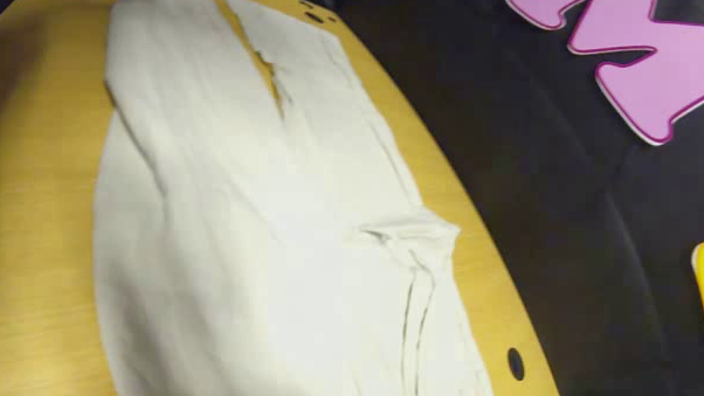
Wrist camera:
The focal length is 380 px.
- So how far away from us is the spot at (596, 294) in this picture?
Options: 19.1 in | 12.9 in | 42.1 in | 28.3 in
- 19.1 in
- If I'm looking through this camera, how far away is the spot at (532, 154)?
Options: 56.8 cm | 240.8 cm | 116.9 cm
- 56.8 cm
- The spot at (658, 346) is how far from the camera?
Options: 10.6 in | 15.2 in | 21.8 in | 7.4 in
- 15.2 in
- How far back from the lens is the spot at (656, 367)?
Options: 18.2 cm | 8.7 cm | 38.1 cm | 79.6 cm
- 38.1 cm
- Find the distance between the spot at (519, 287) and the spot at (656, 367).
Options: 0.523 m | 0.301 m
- 0.301 m
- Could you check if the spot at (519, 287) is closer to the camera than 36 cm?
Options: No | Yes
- No
